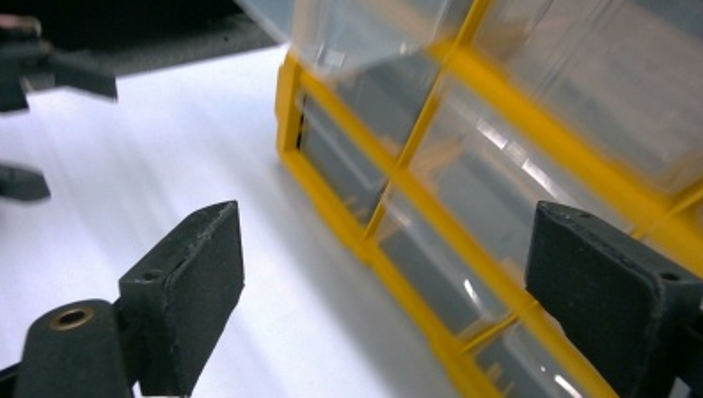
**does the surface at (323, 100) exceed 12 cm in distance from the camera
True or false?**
true

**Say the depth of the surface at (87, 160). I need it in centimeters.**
35.9 cm.

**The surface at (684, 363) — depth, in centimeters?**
Estimated at 6.7 cm.

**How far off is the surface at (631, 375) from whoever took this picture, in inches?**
2.8 in.

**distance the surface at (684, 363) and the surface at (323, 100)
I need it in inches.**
They're about 10.7 in apart.

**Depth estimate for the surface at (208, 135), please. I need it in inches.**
Roughly 16.2 in.

